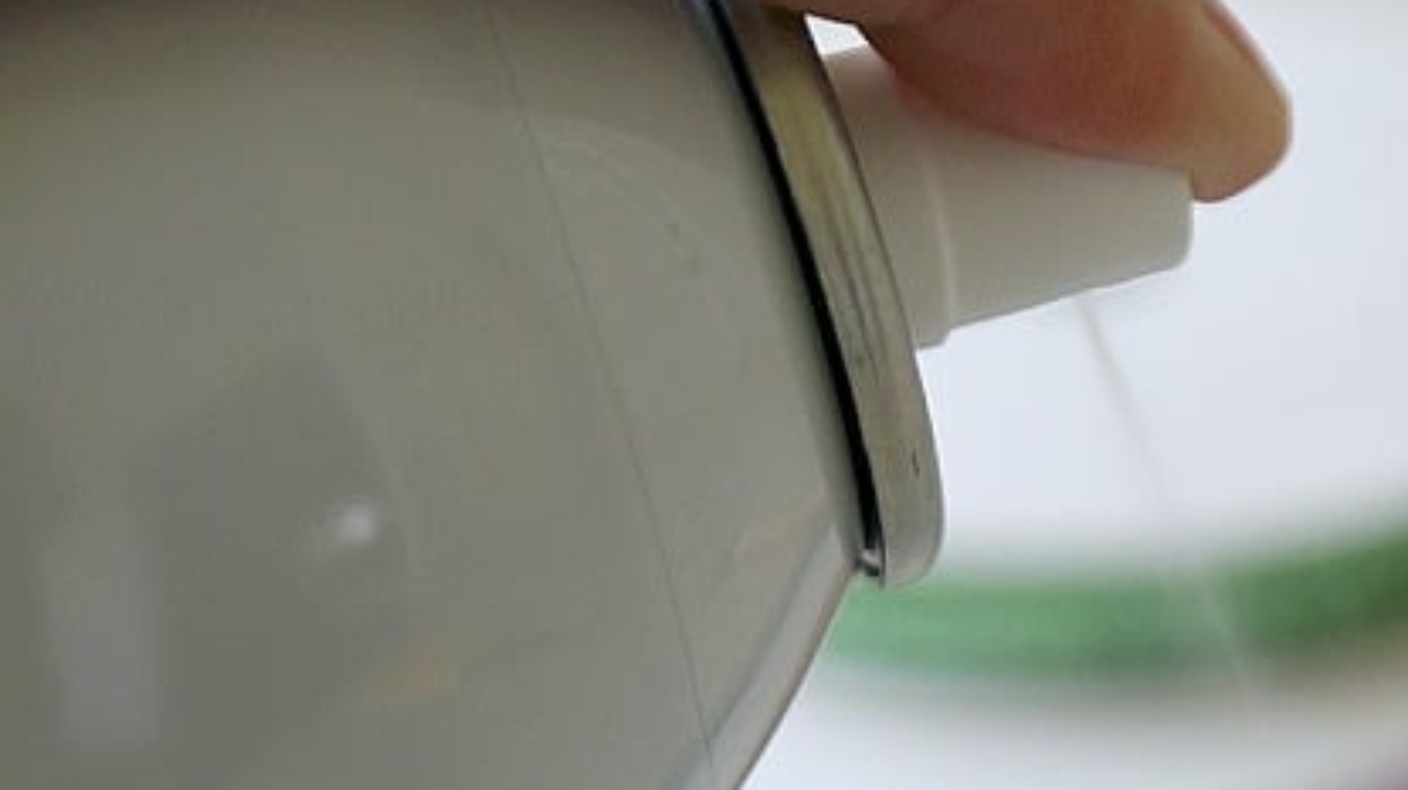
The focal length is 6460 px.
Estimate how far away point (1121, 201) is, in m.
0.38
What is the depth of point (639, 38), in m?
0.36
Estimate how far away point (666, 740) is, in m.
0.36
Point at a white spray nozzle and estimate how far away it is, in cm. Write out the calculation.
Location: (999, 208)
Opposite edges: (853, 147), (1175, 266)
Span in the image = sqrt((1175 - 853)^2 + (266 - 147)^2) = 343 px
True span: about 2.0 cm
Distance from the camera = focal length * true span / span in the image = 6460 * 2.0 / 343 = 37.7 cm
